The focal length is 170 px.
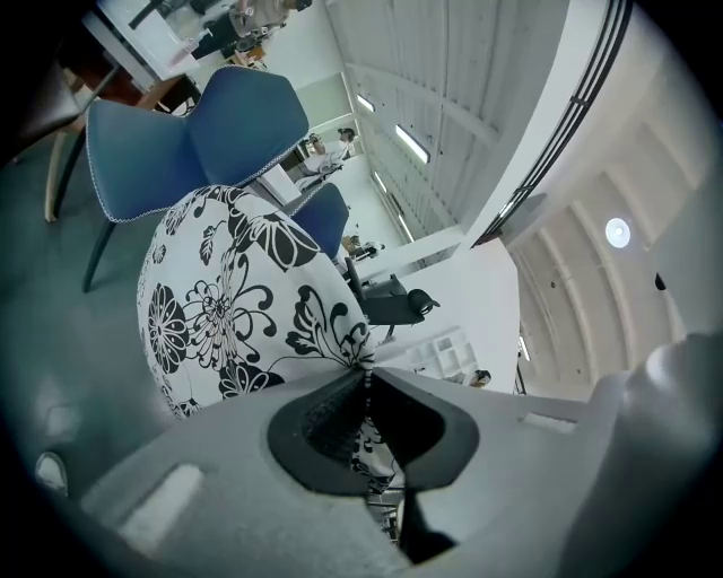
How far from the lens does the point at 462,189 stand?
7.539 ft

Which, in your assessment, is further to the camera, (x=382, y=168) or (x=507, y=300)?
(x=382, y=168)

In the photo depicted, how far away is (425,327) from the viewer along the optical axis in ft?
9.602

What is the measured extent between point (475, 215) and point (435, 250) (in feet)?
2.604

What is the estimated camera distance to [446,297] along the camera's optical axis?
3023mm

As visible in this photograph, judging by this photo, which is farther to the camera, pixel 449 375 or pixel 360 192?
pixel 360 192

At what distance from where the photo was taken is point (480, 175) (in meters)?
1.754

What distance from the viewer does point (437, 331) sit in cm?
286.7

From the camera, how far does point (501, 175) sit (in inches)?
48.59

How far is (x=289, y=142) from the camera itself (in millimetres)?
421

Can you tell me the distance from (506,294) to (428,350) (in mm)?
1976

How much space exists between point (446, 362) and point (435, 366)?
0.682ft

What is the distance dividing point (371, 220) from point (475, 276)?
3.649 meters

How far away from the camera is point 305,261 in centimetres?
9.7

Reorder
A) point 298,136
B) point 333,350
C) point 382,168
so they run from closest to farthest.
point 333,350, point 298,136, point 382,168

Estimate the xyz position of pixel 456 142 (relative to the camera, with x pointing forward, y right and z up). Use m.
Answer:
(1.814, 1.344, 2.051)

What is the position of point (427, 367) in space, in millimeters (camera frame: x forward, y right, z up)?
(2715, 1138, -1417)
